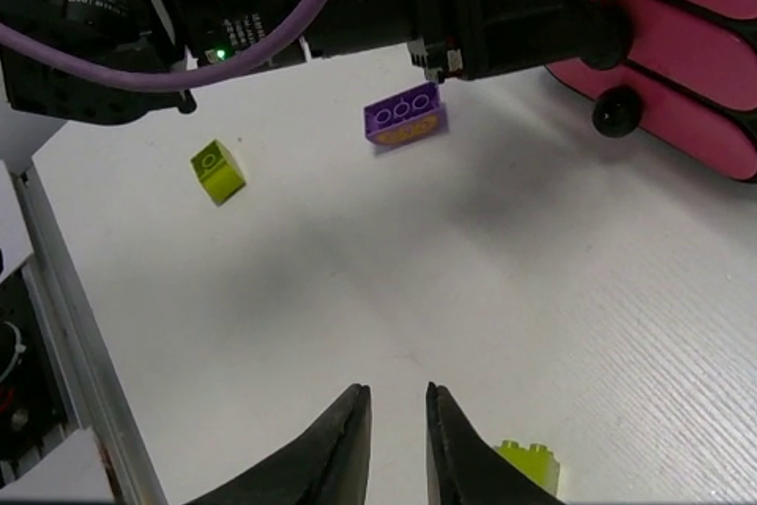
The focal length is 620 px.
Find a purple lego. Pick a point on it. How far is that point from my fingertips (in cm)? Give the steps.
Where the fingertips would meet: at (398, 400), depth ≈ 14.9 cm
Purple lego: at (412, 115), depth ≈ 47.5 cm
Ahead = object depth − fingertip depth = 47.5 − 14.9 = 32.6 cm
Right of the fingertips ≈ -0.3 cm
Down from the fingertips ≈ -18.2 cm
Distance = √(ahead² + right² + down²) = √(32.6² + (-0.3)² + (-18.2)²) = 37.3 cm
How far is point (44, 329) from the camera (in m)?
0.578
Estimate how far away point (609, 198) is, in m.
0.400
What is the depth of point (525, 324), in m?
0.390
